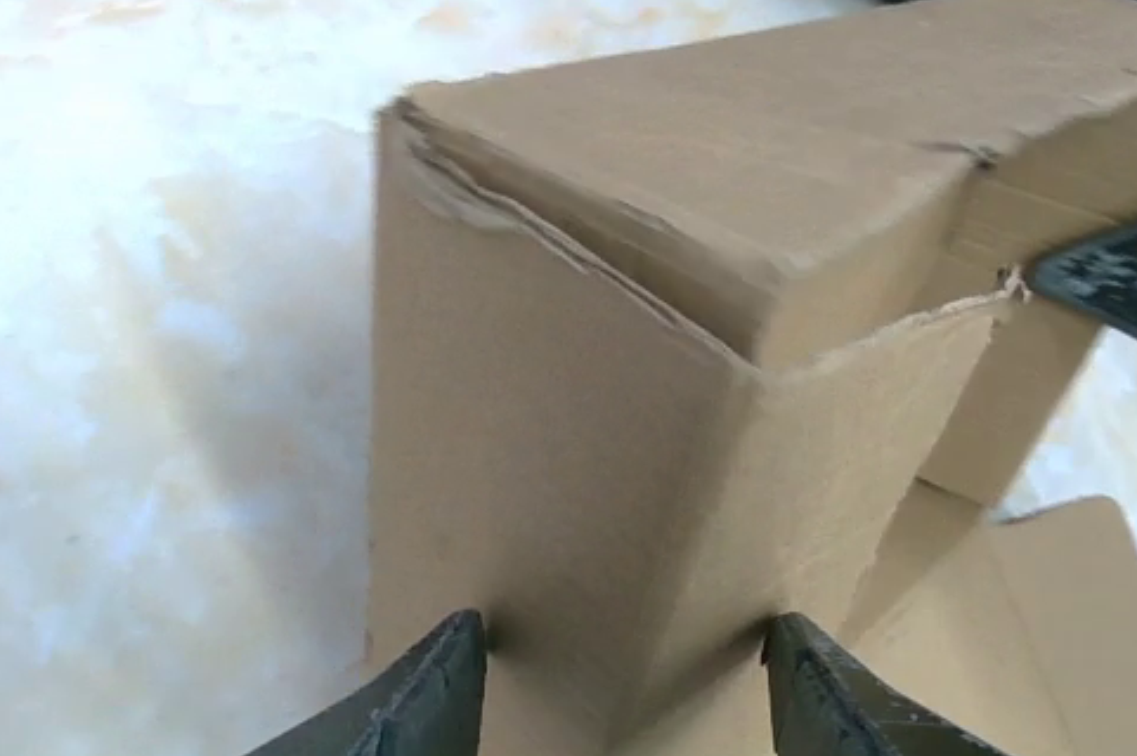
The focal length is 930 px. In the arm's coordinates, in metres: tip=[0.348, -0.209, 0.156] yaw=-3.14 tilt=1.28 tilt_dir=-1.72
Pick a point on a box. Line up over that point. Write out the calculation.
Box: at (691, 305)
Spot straight below the gripper: (637, 637)
Gap right in the picture: about -0.019 m, ignoring height (the point only appears right of the landing spot because of the viewpoint)
Gap up in the picture: about 0.024 m
Picture right, in the arm's axes = (cos(yaw), sin(yaw)) = (cos(-3.14), sin(-3.14)) = (-1.000, -0.002)
Picture up, in the arm's axes = (-sin(yaw), cos(yaw)) = (0.002, -1.000)
Move = gap right * picture right + gap up * picture up = -0.019 * (-1.000, -0.002) + 0.024 * (0.002, -1.000) = (0.019, -0.024) m
Target = tip + move = (0.348, -0.209) + (0.019, -0.024) = (0.367, -0.233) m
Distance to move = sqrt(0.019^2 + (-0.024)^2) = 0.031 m
Lined up to begin with (within 0.02 m)? 0.031 >= 0.02, so no
